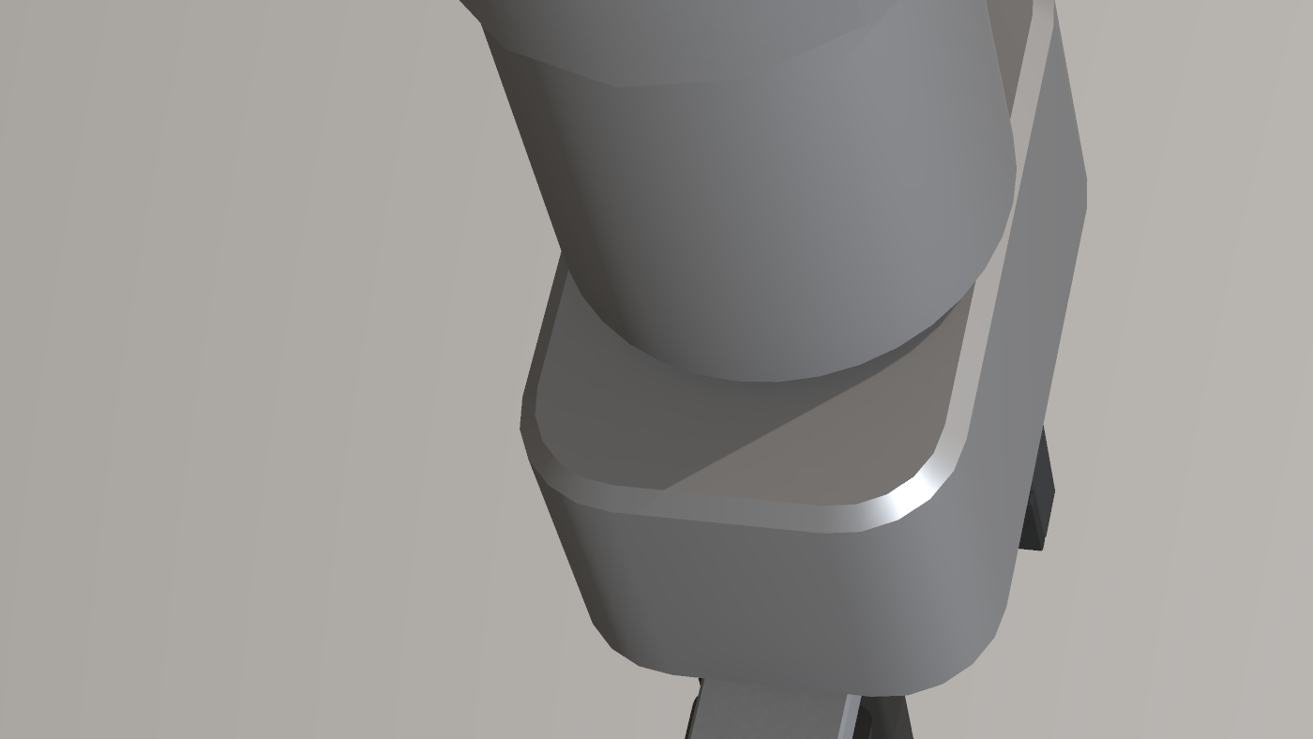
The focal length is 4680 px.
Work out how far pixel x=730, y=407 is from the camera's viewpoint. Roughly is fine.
56 cm
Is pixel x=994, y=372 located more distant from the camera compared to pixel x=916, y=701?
Nope
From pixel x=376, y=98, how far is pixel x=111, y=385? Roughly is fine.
15 cm
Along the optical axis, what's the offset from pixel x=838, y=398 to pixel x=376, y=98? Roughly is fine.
120 cm
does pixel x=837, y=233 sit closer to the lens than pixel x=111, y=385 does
Yep
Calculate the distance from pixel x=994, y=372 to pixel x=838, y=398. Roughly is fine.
2 cm
